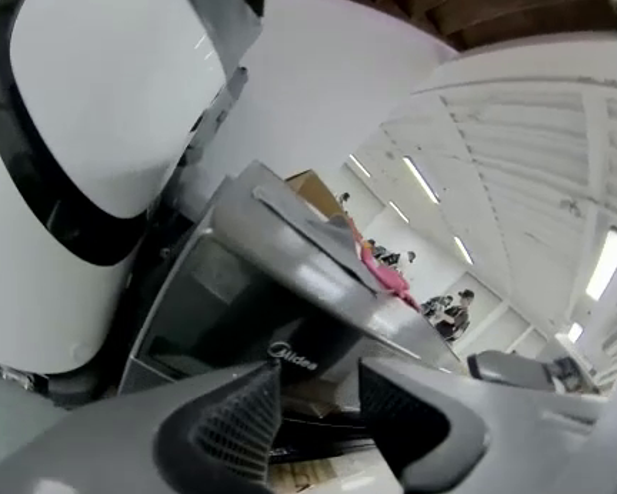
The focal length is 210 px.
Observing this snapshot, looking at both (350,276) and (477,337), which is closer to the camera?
(350,276)

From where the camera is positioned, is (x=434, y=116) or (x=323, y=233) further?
(x=434, y=116)

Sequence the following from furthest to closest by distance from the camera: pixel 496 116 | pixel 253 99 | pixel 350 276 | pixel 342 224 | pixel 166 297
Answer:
pixel 496 116 > pixel 253 99 > pixel 342 224 > pixel 350 276 > pixel 166 297

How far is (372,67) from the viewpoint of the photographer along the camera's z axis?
3.916 ft

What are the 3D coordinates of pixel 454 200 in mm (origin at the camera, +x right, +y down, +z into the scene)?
(2688, -890, 3459)

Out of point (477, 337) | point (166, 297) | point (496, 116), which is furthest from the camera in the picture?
point (477, 337)

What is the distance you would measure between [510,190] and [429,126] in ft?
4.479

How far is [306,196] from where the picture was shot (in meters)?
1.112

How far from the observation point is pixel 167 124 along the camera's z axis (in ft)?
0.894

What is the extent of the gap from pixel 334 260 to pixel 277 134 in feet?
4.224

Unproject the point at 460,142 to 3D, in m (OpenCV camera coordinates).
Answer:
(1.884, -1.349, 2.208)

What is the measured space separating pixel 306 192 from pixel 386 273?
0.709m

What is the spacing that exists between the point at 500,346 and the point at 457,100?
222.11 inches

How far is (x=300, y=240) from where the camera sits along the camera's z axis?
0.247 meters

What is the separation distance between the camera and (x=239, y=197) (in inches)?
8.10

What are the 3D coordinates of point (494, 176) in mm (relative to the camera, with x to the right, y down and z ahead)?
(2353, -939, 2143)

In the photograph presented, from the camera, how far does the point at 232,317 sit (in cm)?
14.1

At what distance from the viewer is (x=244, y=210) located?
0.608 feet

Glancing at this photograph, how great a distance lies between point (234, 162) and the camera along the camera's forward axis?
132.9cm

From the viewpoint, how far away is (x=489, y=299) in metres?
4.660

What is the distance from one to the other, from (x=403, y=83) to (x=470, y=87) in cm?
61.9

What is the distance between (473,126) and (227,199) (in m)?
2.821

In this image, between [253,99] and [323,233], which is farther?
[253,99]
